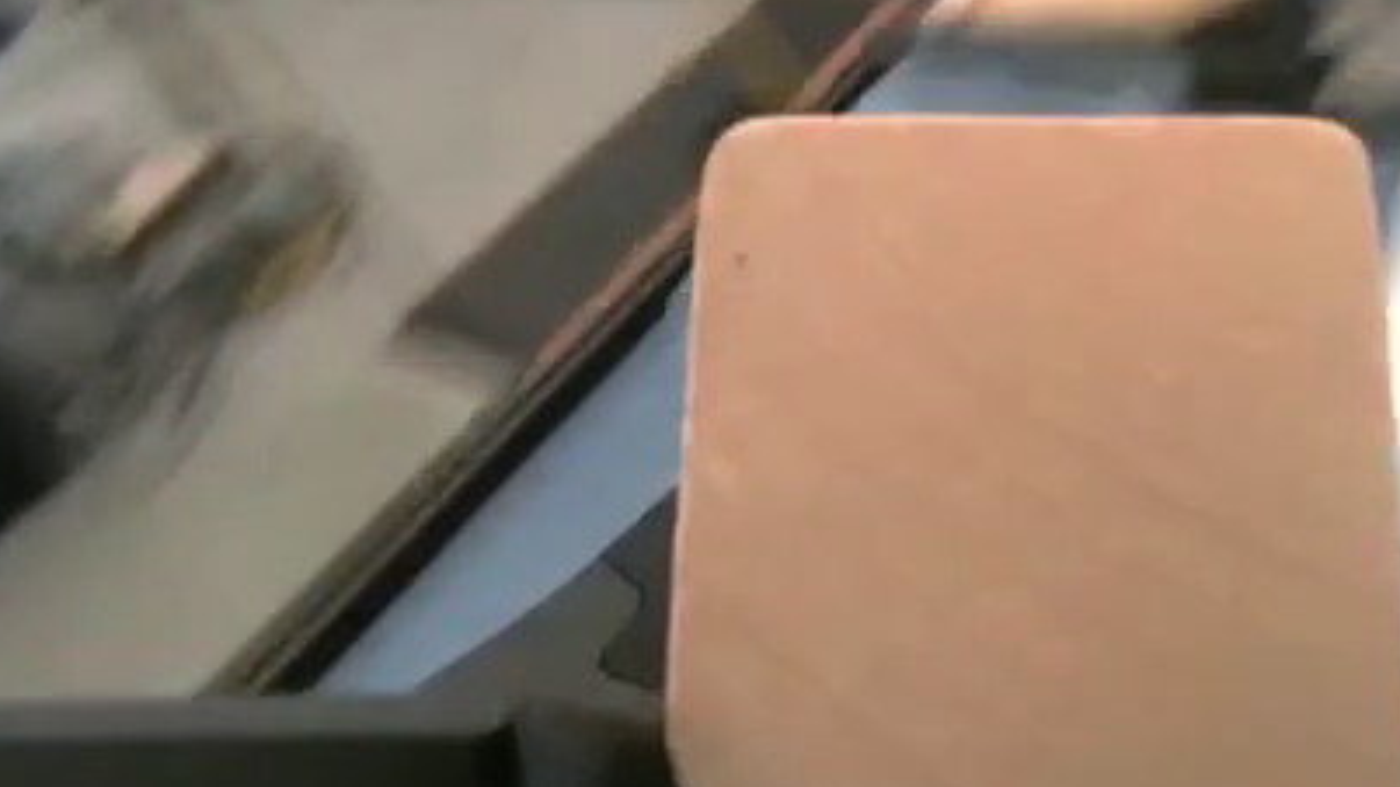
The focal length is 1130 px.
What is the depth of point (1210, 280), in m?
0.062
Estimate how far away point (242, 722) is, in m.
0.035
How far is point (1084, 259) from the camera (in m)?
0.063
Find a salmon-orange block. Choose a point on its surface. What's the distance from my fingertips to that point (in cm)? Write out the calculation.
Where the fingertips would meet: pixel (973, 473), depth ≈ 11.0 cm
Salmon-orange block: pixel (1036, 475), depth ≈ 6.0 cm
Forward = object depth - fingertip depth = 6.0 - 11.0 = -5.0 cm
Right of the fingertips ≈ -0.1 cm
Down from the fingertips ≈ -0.9 cm
Total distance = sqrt(forward^2 + right^2 + down^2) = sqrt((-5.0)^2 + (-0.1)^2 + (-0.9)^2) = 5.1 cm
